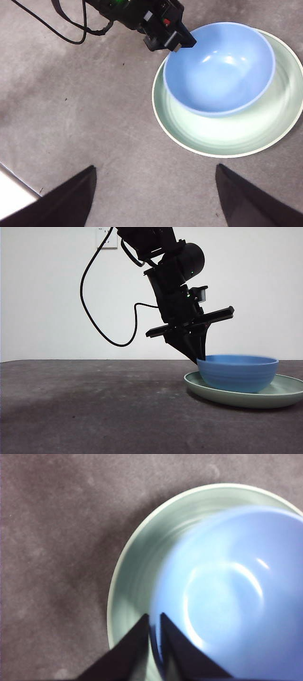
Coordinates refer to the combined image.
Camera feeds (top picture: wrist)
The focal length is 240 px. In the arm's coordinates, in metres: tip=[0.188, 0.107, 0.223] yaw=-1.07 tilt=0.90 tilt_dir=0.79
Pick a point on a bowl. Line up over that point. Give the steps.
Bowl: at (221, 68)
Where the gripper would land: (210, 211)
Error right in the image ≈ 0.037 m
Error up in the image ≈ 0.201 m
Image right, in the arm's axes = (cos(yaw), sin(yaw)) = (cos(-1.07), sin(-1.07)) = (0.480, -0.877)
Image up, in the arm's axes = (-sin(yaw), cos(yaw)) = (0.877, 0.480)
Move = error right * image right + error up * image up = 0.037 * (0.480, -0.877) + 0.201 * (0.877, 0.480) = (0.194, 0.064) m
Goal = tip + move = (0.188, 0.107) + (0.194, 0.064) = (0.382, 0.171) m
Length of the move = sqrt(0.194^2 + 0.064^2) = 0.204 m
Lined up before moving (within 0.02 m)? 0.204 >= 0.02, so no
